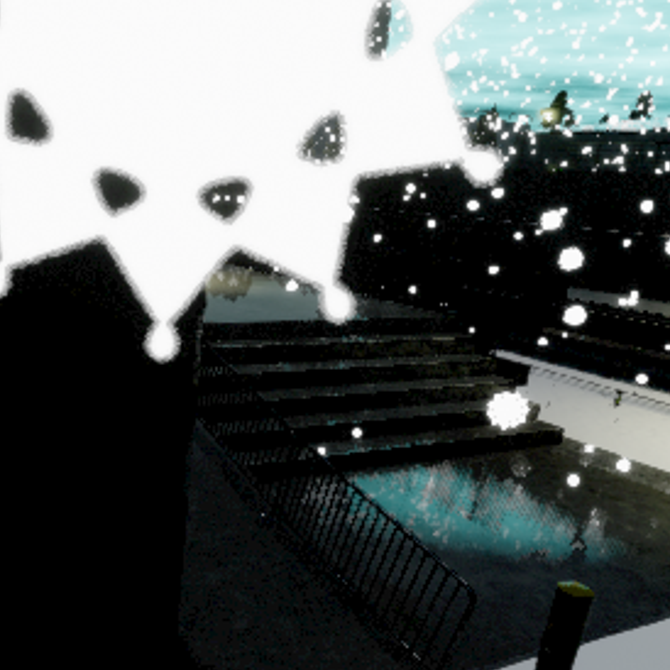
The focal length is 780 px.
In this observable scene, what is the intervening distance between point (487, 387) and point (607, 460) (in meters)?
2.04

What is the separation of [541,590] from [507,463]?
3.99 meters

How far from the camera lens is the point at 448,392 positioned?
41.9 ft

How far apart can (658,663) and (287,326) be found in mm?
7291

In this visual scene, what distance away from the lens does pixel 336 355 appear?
12537 millimetres

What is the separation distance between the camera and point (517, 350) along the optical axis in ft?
67.7

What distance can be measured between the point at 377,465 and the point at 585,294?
994 cm

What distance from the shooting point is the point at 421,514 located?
923cm

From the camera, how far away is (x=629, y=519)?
10.0 meters

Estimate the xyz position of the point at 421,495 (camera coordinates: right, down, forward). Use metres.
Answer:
(1.02, 2.03, 9.88)

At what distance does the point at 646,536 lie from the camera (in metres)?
9.55

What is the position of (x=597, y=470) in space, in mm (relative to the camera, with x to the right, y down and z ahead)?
(3566, 2023, 11863)

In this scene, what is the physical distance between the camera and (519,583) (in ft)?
25.6

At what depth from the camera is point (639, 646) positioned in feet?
22.4

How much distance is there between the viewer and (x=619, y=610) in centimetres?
758

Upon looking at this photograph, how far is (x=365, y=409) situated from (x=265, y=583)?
5571 mm

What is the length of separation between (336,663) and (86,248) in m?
4.39

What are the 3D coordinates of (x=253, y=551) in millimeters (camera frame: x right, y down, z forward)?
(-711, 1920, 6711)
